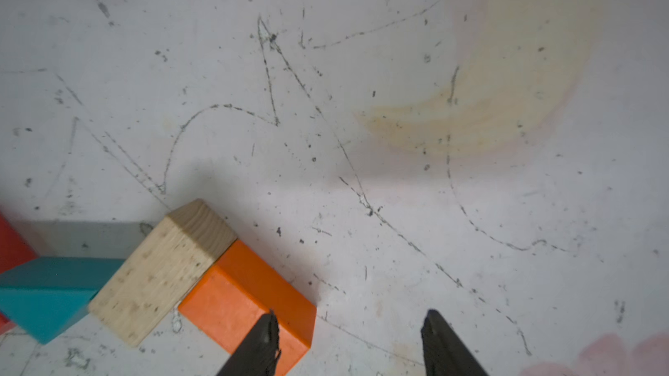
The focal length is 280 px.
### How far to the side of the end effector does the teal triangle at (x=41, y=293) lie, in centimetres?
left: 14.0

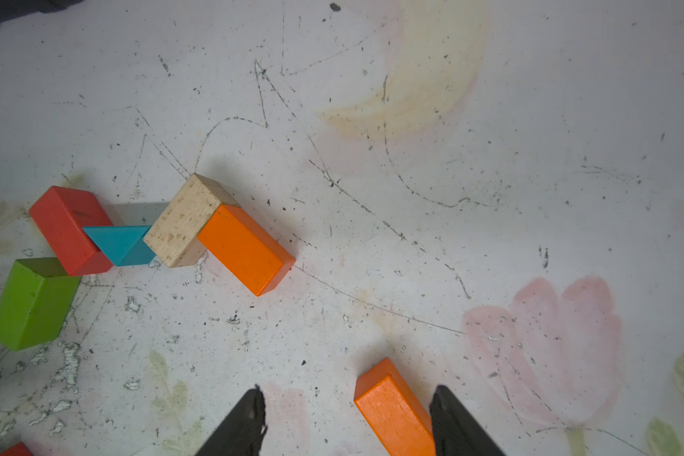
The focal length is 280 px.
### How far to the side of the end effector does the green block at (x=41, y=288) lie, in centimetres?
left: 23.2

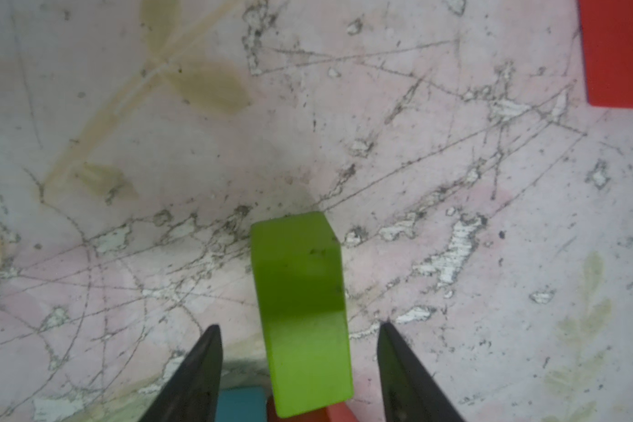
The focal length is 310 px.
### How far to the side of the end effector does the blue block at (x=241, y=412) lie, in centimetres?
left: 2.5

